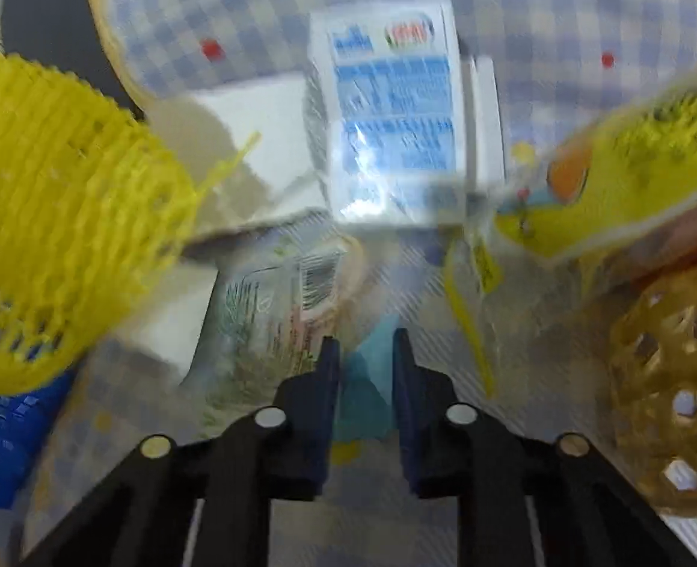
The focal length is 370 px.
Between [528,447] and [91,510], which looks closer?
[91,510]

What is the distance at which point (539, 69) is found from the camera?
158 mm

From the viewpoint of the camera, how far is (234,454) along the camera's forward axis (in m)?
0.070

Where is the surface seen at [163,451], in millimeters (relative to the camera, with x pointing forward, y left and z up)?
(68, 40, -37)

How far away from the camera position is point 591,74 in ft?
0.496

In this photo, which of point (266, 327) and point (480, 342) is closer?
point (480, 342)

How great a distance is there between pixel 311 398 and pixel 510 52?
0.189 meters

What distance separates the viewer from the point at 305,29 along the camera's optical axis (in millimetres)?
165

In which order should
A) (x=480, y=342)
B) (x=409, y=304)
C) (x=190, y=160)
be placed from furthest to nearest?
(x=190, y=160), (x=409, y=304), (x=480, y=342)

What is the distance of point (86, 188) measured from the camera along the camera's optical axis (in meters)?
0.119

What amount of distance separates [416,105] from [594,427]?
0.147m

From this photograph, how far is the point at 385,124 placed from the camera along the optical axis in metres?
0.154

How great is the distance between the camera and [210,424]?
0.162 m

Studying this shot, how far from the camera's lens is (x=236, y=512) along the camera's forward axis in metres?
0.055

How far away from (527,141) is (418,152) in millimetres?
93

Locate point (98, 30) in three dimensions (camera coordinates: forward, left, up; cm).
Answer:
(18.1, 19.1, 18.4)

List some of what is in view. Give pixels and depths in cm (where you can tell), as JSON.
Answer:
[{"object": "clear barcoded wrapper", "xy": [289, 309]}, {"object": "milk carton", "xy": [391, 117], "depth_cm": 15.1}, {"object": "small teal scrap", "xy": [361, 393]}, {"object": "yellow snack bag", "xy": [662, 153]}]

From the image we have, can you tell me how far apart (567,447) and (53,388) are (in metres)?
0.280
